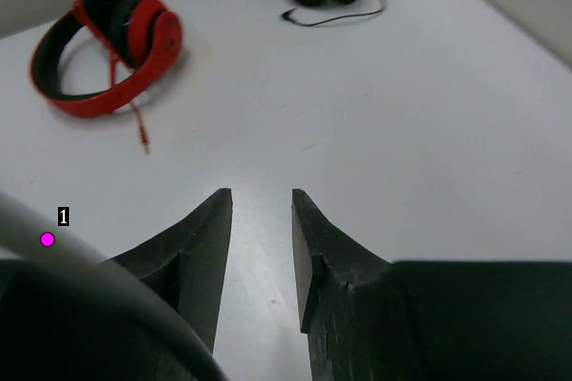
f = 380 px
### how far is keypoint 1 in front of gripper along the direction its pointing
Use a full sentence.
The forward distance from the fingertips along the gripper's pointing direction to keypoint 1 is 85 millimetres.

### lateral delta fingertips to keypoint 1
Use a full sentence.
Laterally, keypoint 1 lies away from the gripper tips by 219 millimetres to the left.

